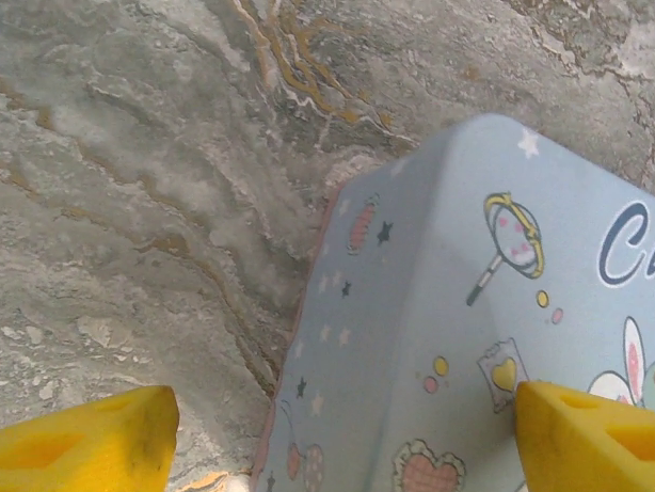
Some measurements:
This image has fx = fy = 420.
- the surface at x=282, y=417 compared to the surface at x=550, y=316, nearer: surface at x=550, y=316
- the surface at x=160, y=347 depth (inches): 5
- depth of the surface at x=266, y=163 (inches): 6
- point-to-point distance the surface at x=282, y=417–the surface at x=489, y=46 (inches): 7
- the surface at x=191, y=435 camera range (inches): 5
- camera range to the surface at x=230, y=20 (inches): 6
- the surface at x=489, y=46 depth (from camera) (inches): 7
